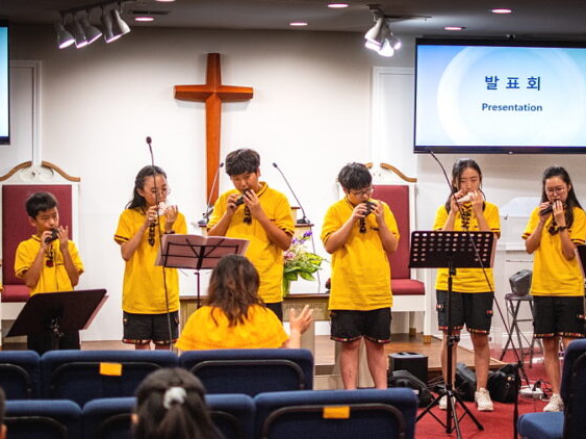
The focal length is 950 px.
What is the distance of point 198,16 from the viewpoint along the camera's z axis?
7342 millimetres

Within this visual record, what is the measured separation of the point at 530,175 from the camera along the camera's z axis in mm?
8543

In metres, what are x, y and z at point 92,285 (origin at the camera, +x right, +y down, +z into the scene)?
(-1.70, 0.56, 8.04)

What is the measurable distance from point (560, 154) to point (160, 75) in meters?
3.62

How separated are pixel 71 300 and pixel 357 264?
1.62 metres

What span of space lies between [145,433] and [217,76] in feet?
20.0

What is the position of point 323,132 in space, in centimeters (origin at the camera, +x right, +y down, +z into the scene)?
(26, -76, 827)

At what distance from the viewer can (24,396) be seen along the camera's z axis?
11.8 ft

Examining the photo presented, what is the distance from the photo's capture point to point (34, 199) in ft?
17.4

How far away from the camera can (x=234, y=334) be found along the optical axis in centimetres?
385

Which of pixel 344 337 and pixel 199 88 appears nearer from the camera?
pixel 344 337

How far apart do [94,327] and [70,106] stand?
73.3 inches

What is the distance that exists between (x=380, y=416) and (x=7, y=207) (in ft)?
17.8

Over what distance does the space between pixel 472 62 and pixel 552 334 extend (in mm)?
3019

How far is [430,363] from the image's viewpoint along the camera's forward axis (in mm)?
7120

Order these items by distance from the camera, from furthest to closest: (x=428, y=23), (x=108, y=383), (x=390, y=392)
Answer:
(x=428, y=23) > (x=108, y=383) > (x=390, y=392)

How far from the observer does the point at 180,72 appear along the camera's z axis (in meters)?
8.04

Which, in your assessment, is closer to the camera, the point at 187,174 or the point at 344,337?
the point at 344,337

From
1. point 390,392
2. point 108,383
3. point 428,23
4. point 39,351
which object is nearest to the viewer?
point 390,392

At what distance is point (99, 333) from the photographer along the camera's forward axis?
802 cm

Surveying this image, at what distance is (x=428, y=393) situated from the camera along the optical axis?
609cm

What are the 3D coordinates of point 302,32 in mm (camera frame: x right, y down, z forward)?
(82, -1625, 8234)

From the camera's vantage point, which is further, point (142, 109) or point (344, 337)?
point (142, 109)
